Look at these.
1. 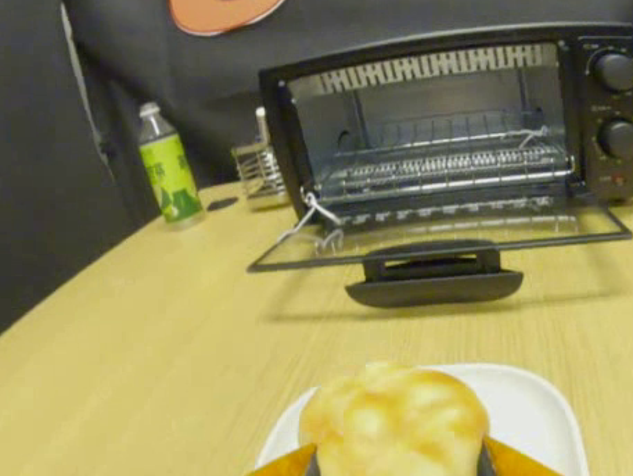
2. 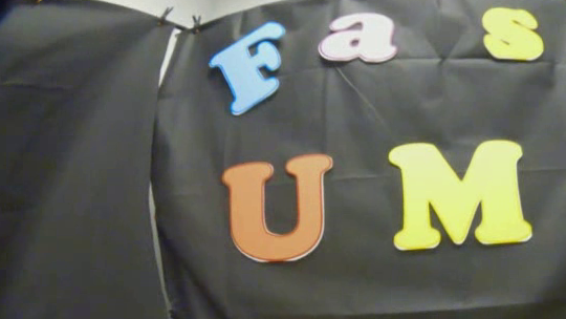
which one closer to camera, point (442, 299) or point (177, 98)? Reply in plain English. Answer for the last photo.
Looking at point (442, 299) and point (177, 98), the camera sits closer to point (442, 299).
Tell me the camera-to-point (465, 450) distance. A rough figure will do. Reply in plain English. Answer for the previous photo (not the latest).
Point (465, 450) sits 115 mm from the camera.
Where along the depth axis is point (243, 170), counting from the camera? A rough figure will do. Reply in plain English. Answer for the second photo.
The camera is separated from point (243, 170) by 995 mm.
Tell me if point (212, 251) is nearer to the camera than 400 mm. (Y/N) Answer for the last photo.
N
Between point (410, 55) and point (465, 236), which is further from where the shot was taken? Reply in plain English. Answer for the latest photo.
Depth comparison of point (465, 236) and point (410, 55): the farther is point (410, 55).
